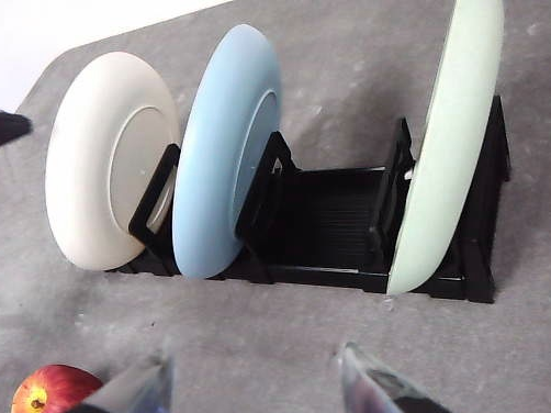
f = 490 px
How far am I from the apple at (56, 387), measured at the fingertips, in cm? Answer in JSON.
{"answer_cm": 33.2}
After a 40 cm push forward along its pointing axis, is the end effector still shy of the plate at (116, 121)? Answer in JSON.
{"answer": false}
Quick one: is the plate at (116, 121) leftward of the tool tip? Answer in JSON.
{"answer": true}
